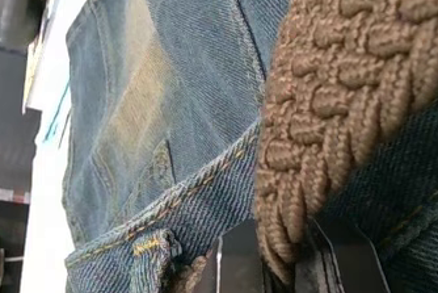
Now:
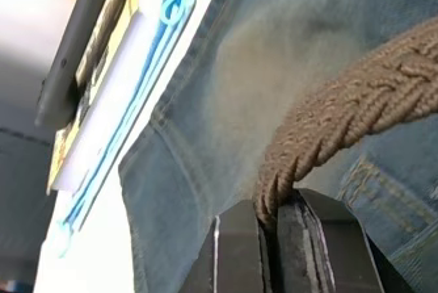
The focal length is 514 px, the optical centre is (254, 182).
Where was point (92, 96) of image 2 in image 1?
[50, 7]
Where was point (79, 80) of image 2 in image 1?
out of view
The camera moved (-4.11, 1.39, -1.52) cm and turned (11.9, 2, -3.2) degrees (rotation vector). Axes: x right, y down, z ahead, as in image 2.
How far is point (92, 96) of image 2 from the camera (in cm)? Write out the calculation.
In image 1: (50, 7)
Lens distortion: small
Corrected for the turn = (50, 7) rotated by (-11.9, -2, 3.2) degrees = (46, 107)
Shift in x = 46 − 92 = -46 px
Pixels from centre = 46 − 254 = -208 px
Depth = (focal length × move right − pixels from centre × move ahead) ÷ shift = (514 × (-4.11) − (-208) × (-1.52)) ÷ (-46) = (-2112.54 − 316.16) ÷ (-46) = -2428.7 ÷ (-46) = 52.8 cm
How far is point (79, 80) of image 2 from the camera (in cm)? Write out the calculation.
In image 1: out of view, so can't triangulate
Estimated depth ≈ 57.7 cm
